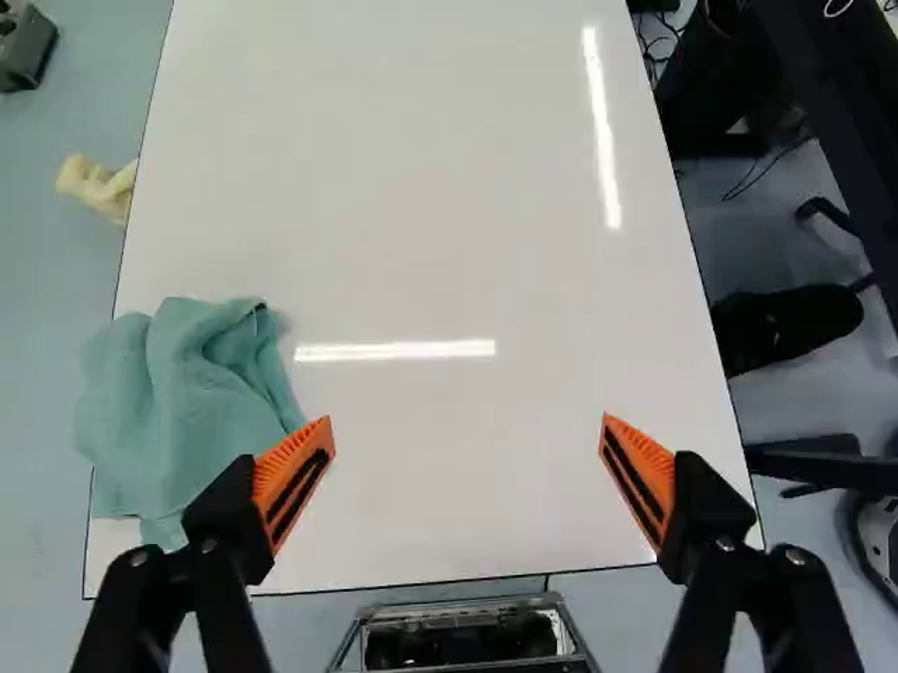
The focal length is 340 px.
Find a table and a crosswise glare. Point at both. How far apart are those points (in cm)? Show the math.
Table: pixel (421, 212), depth ≈ 35.8 cm
Crosswise glare: pixel (396, 351), depth ≈ 32.1 cm
Difference across the image ≈ 15.0 cm
Depth difference = 35.8 - 32.1 = 3.7 cm
Total distance = sqrt(difference across the image^2 + depth difference^2) = sqrt(15.0^2 + 3.7^2) = 15.4 cm
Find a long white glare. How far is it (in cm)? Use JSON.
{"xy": [605, 133], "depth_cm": 37.4}
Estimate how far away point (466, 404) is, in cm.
30.6
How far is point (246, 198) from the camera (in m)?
0.361
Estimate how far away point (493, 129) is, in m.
0.380
